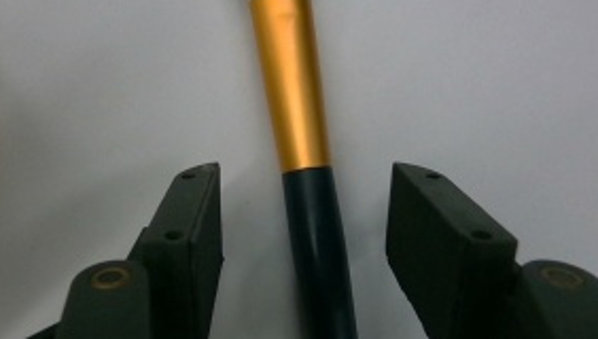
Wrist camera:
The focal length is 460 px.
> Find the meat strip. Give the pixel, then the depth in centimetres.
not in this picture
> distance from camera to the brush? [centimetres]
approximately 11.2 cm
